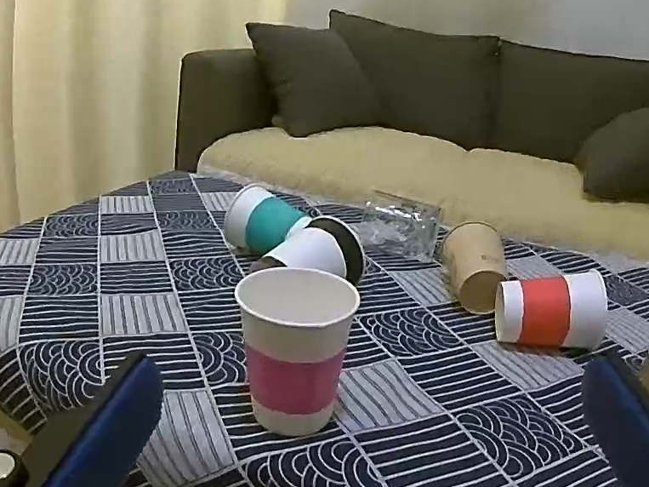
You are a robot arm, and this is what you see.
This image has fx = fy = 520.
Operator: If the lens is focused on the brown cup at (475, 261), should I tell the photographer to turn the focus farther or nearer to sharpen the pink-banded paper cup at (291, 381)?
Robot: Nearer
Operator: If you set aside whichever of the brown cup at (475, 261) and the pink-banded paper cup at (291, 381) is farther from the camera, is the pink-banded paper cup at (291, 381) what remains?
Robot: Yes
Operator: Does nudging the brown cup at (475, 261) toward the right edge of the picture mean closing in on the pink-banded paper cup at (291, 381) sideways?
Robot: No
